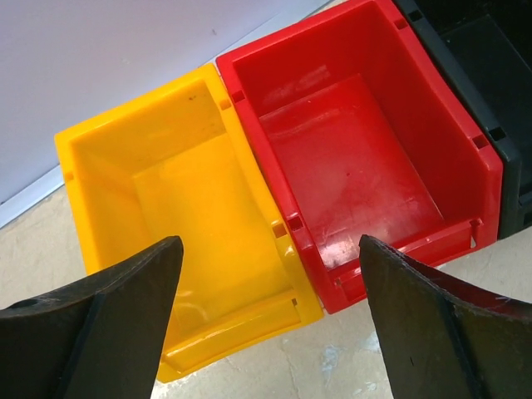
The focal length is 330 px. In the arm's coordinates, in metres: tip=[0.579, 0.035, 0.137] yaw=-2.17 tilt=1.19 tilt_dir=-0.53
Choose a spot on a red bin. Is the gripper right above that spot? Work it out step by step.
Red bin: at (366, 145)
Going straight down, the gripper lands at: (281, 255)
Offset right in the image ≈ 0.060 m
Offset up in the image ≈ 0.098 m
Image right, in the arm's axes = (cos(yaw), sin(yaw)) = (cos(-2.17), sin(-2.17)) = (-0.564, -0.826)
Image up, in the arm's axes = (-sin(yaw), cos(yaw)) = (0.826, -0.564)
Move = offset right × image right + offset up × image up = 0.060 × (-0.564, -0.826) + 0.098 × (0.826, -0.564) = (0.047, -0.105) m
Goal = tip + move = (0.579, 0.035) + (0.047, -0.105) = (0.626, -0.070) m
Distance to move = √(0.047² + (-0.105)²) = 0.115 m
Lined up (within 0.02 m)? 0.115 ≥ 0.02, so no
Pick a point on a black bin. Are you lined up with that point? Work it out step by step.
Black bin: at (477, 41)
Going straight down, the gripper lands at: (281, 255)
Offset right in the image ≈ 0.161 m
Offset up in the image ≈ 0.188 m
Image right, in the arm's axes = (cos(yaw), sin(yaw)) = (cos(-2.17), sin(-2.17)) = (-0.564, -0.826)
Image up, in the arm's axes = (-sin(yaw), cos(yaw)) = (0.826, -0.564)
Move = offset right × image right + offset up × image up = 0.161 × (-0.564, -0.826) + 0.188 × (0.826, -0.564) = (0.064, -0.239) m
Goal = tip + move = (0.579, 0.035) + (0.064, -0.239) = (0.643, -0.204) m
Distance to move = √(0.064² + (-0.239)²) = 0.247 m
Lined up (within 0.02 m)? 0.247 ≥ 0.02, so no
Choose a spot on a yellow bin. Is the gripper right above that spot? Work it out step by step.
Yellow bin: at (161, 166)
Going straight down, the gripper lands at: (281, 255)
Offset right in the image ≈ -0.115 m
Offset up in the image ≈ 0.091 m
Image right, in the arm's axes = (cos(yaw), sin(yaw)) = (cos(-2.17), sin(-2.17)) = (-0.564, -0.826)
Image up, in the arm's axes = (-sin(yaw), cos(yaw)) = (0.826, -0.564)
Move = offset right × image right + offset up × image up = -0.115 × (-0.564, -0.826) + 0.091 × (0.826, -0.564) = (0.140, 0.044) m
Goal = tip + move = (0.579, 0.035) + (0.140, 0.044) = (0.719, 0.079) m
Distance to move = √(0.140² + 0.044²) = 0.147 m
Lined up (within 0.02 m)? 0.147 ≥ 0.02, so no
